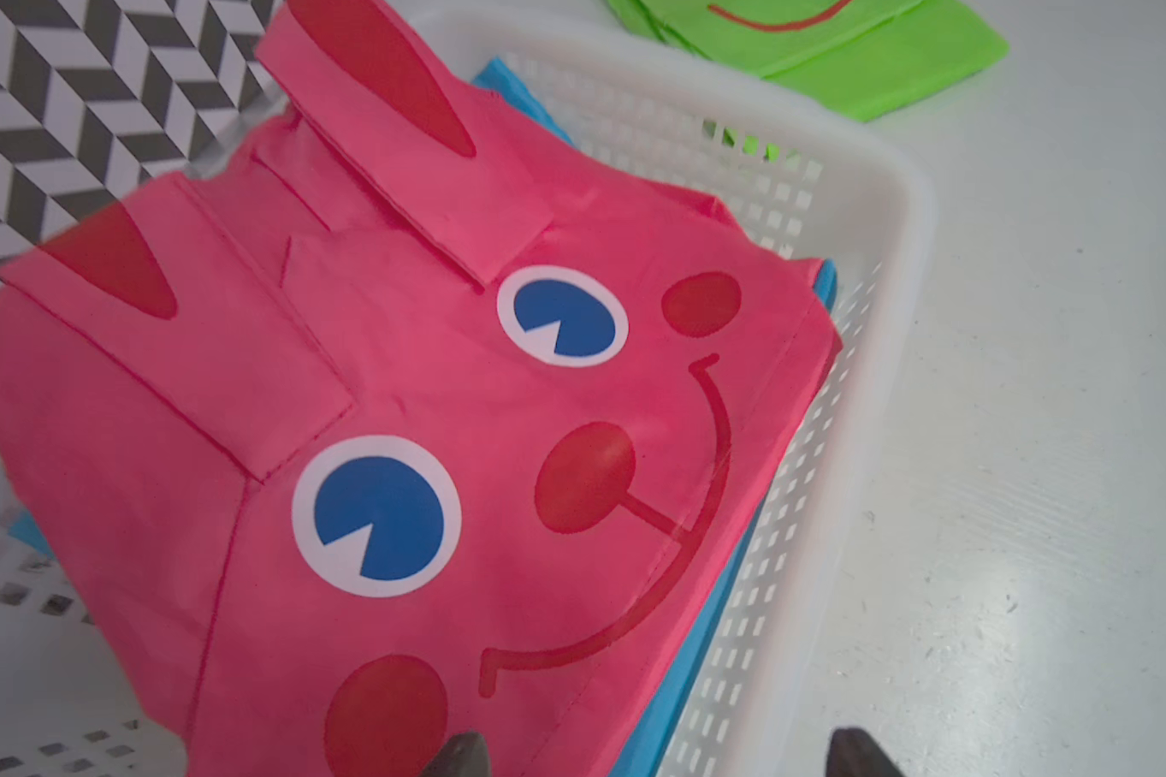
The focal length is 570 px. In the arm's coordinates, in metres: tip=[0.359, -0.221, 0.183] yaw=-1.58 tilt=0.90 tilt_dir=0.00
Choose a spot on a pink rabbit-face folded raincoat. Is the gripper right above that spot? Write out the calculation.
Pink rabbit-face folded raincoat: pixel (381, 420)
Where the gripper would land: (604, 705)
Error right in the picture ≈ -0.074 m
Error up in the picture ≈ 0.079 m
Picture right, in the arm's axes = (cos(yaw), sin(yaw)) = (cos(-1.58), sin(-1.58)) = (-0.009, -1.000)
Picture up, in the arm's axes = (-sin(yaw), cos(yaw)) = (1.000, -0.009)
Move = error right · picture right + error up · picture up = -0.074 · (-0.009, -1.000) + 0.079 · (1.000, -0.009) = (0.080, 0.073) m
Target = tip + move = (0.359, -0.221) + (0.080, 0.073) = (0.439, -0.148) m
Length of the move = √(0.080² + 0.073²) = 0.108 m
Lined up (within 0.02 m)? 0.108 ≥ 0.02, so no
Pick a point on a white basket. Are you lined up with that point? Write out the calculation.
White basket: pixel (890, 225)
Where the gripper would land: (604, 705)
Error right in the picture ≈ 0.118 m
Error up in the picture ≈ 0.166 m
Picture right, in the arm's axes = (cos(yaw), sin(yaw)) = (cos(-1.58), sin(-1.58)) = (-0.009, -1.000)
Picture up, in the arm's axes = (-sin(yaw), cos(yaw)) = (1.000, -0.009)
Move = error right · picture right + error up · picture up = 0.118 · (-0.009, -1.000) + 0.166 · (1.000, -0.009) = (0.165, -0.119) m
Target = tip + move = (0.359, -0.221) + (0.165, -0.119) = (0.524, -0.340) m
Length of the move = √(0.165² + (-0.119)²) = 0.203 m
Lined up (within 0.02 m)? 0.203 ≥ 0.02, so no
